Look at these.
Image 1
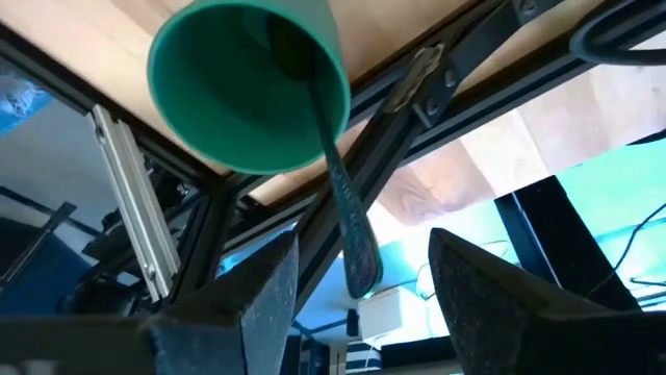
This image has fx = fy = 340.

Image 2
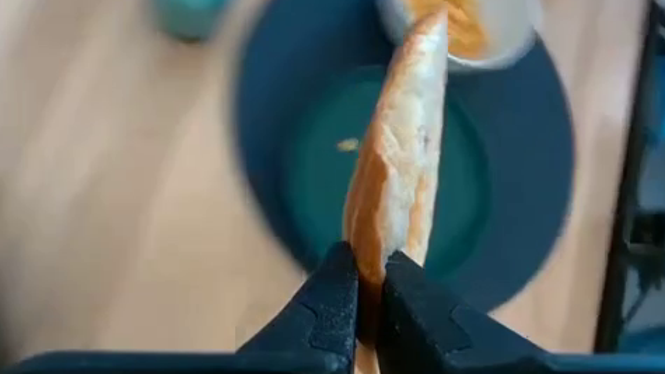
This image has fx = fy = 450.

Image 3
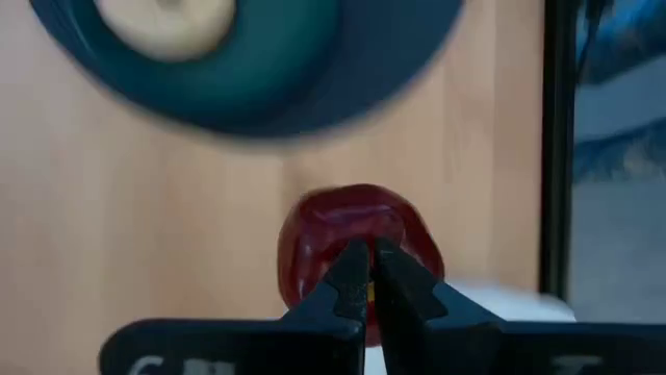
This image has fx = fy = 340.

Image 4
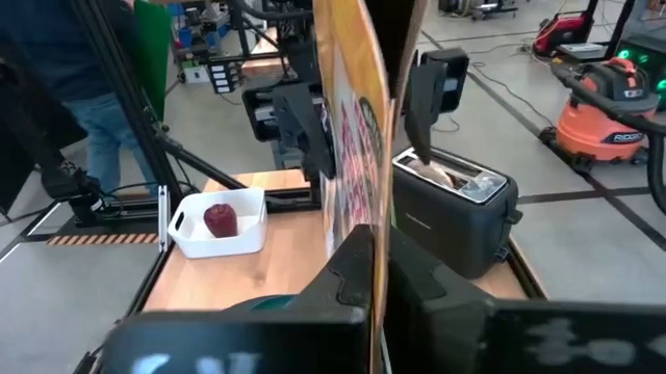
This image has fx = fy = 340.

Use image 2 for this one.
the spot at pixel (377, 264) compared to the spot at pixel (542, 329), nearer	spot at pixel (377, 264)
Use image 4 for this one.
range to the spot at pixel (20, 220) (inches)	100.9
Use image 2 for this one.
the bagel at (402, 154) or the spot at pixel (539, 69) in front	bagel at (402, 154)
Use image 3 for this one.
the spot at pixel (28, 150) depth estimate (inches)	10.3
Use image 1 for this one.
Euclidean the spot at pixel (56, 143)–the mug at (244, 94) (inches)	60.7
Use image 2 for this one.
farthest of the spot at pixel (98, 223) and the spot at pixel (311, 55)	spot at pixel (311, 55)
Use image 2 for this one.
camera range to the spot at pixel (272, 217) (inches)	15.2
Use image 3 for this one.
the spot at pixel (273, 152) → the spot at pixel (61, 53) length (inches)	7.1
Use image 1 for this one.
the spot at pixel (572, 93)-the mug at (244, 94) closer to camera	mug at (244, 94)
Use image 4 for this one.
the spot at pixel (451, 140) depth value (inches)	115.1
